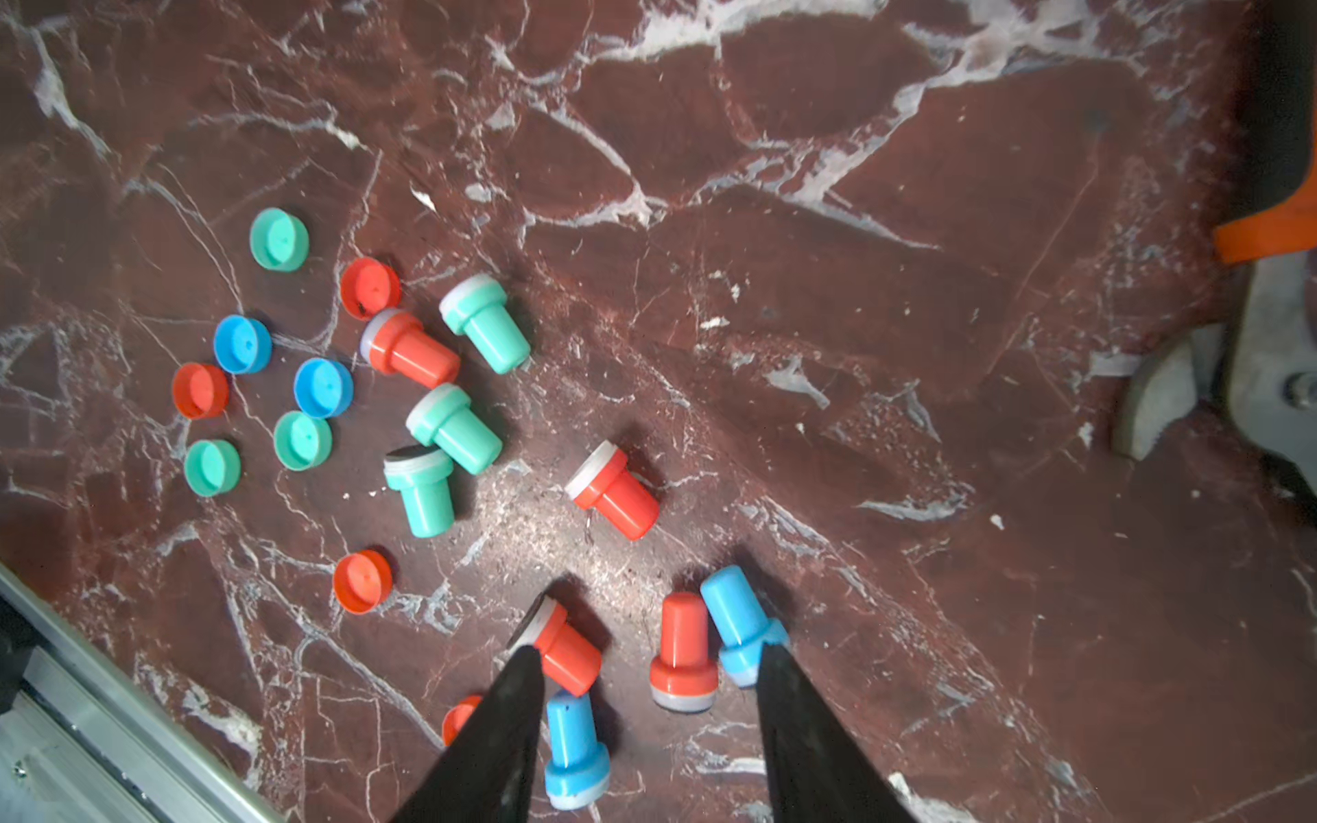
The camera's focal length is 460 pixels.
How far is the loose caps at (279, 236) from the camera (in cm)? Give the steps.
True size ≈ 2.8 cm
Endpoints: (279, 209), (279, 271)
Size in pixels = 271 − 209 = 62 px
Distance from the camera = focal length × true size ÷ size in pixels = 460 × 2.8 ÷ 62 = 20.8 cm
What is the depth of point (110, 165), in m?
0.252
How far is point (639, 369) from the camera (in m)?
0.195
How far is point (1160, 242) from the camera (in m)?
0.156
